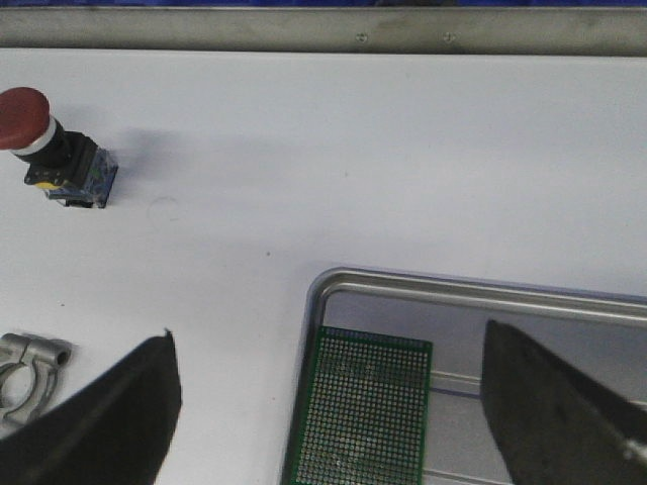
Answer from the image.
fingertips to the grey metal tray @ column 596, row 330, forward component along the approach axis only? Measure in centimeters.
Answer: Measured along the approach axis, the fingertips are short of the grey metal tray @ column 596, row 330 by 11.1 cm.
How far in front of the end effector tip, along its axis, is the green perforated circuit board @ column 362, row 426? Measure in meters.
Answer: Along where the gripper points, the separation between its tips and the green perforated circuit board @ column 362, row 426 is 0.093 m.
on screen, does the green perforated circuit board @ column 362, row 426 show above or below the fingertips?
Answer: The green perforated circuit board @ column 362, row 426 appears below the fingertips in the picture.
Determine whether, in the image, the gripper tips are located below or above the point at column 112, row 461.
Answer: In the image, the gripper tips are above the point at column 112, row 461.
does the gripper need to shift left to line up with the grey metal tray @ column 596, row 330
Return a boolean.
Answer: false
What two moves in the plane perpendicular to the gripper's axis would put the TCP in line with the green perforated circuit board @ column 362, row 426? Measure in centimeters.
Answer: In the tool frame, pointing the fingers straight at the green perforated circuit board @ column 362, row 426 calls for a shift of 1.8 cm to the right and 10.1 cm down.
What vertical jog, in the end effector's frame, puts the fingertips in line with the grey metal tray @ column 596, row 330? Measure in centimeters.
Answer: In the gripper's frame, the vertical correction needed to align with the grey metal tray @ column 596, row 330 is 6.0 cm down.
